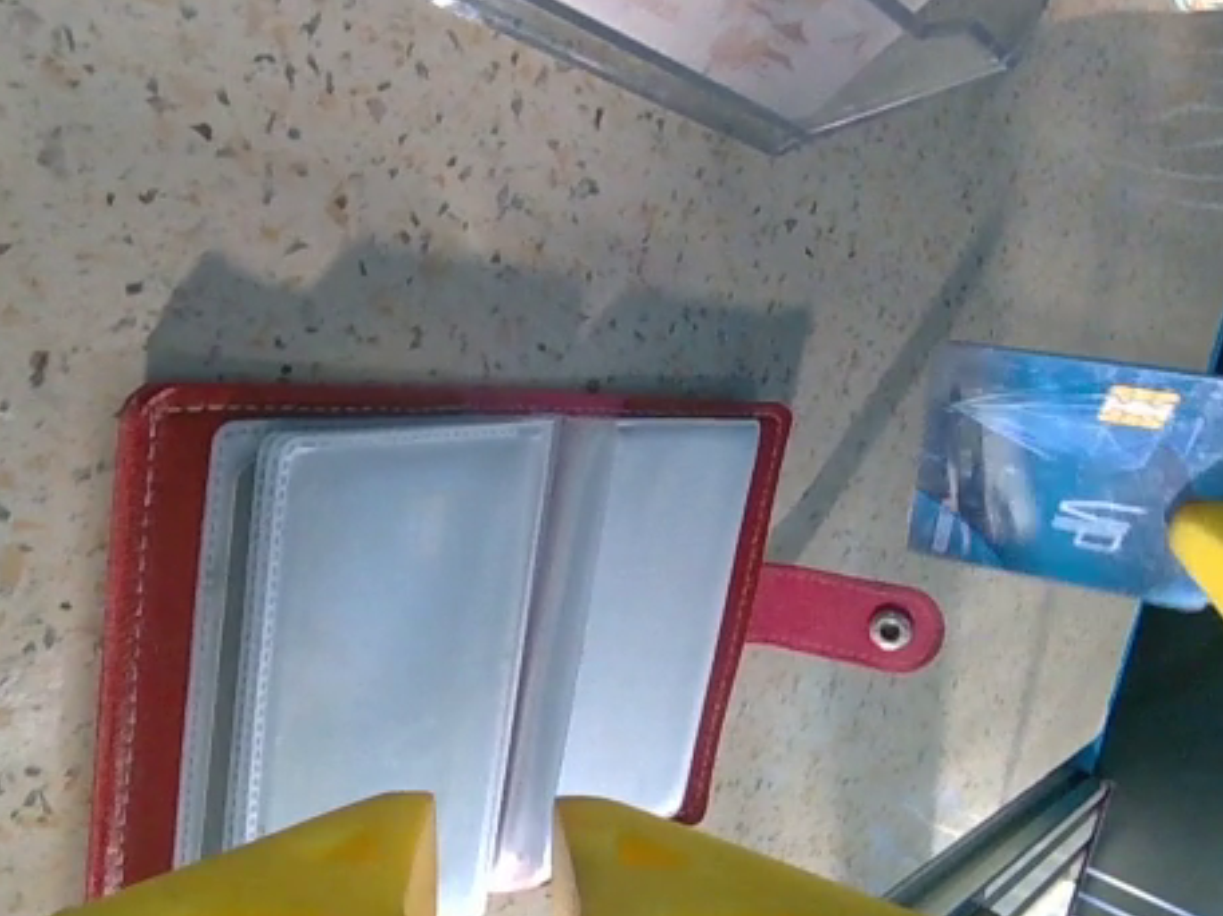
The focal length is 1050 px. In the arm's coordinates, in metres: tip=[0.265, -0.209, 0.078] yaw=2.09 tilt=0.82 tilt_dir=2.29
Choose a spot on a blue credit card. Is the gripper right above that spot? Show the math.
Blue credit card: at (1085, 475)
Going straight down, the gripper lands at: (148, 625)
Error right in the image ≈ 0.133 m
Error up in the image ≈ 0.005 m
Image right, in the arm's axes = (cos(yaw), sin(yaw)) = (cos(2.09), sin(2.09)) = (-0.496, 0.868)
Image up, in the arm's axes = (-sin(yaw), cos(yaw)) = (-0.868, -0.496)
Move = error right × image right + error up × image up = 0.133 × (-0.496, 0.868) + 0.005 × (-0.868, -0.496) = (-0.070, 0.113) m
Goal = tip + move = (0.265, -0.209) + (-0.070, 0.113) = (0.195, -0.096) m
Length of the move = √((-0.070)² + 0.113²) = 0.133 m
Lined up (within 0.02 m)? 0.133 ≥ 0.02, so no
